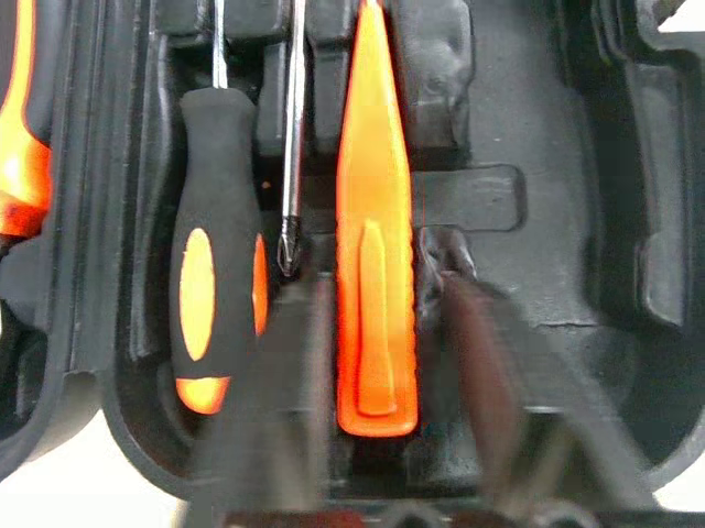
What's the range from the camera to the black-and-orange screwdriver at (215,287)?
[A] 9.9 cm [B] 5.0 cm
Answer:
A
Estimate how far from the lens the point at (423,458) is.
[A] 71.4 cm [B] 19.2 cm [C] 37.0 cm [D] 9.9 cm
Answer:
D
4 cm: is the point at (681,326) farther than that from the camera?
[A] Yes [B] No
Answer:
A
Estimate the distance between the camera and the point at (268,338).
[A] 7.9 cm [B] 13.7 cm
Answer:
A
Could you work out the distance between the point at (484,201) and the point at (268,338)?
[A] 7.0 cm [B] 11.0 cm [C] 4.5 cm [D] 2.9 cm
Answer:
A
